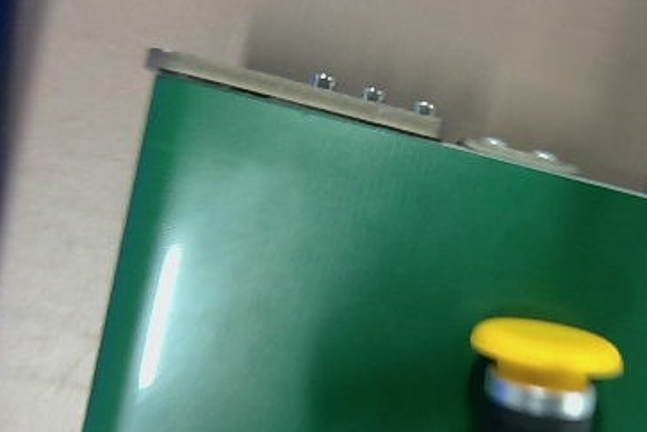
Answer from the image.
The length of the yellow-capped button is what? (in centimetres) 4.3 centimeters.
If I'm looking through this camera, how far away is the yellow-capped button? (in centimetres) 22.1 centimeters.
